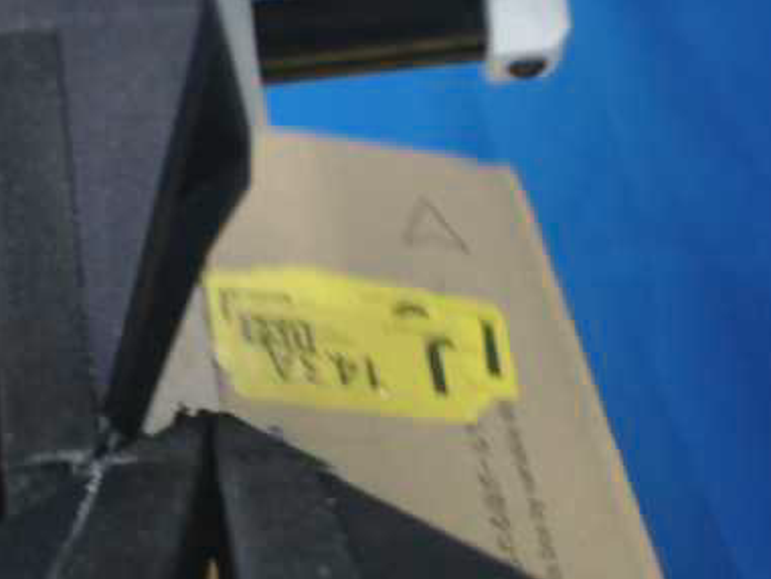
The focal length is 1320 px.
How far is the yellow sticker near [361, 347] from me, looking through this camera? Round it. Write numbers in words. Twenty-four centimetres.
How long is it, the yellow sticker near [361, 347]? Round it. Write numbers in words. Six centimetres.
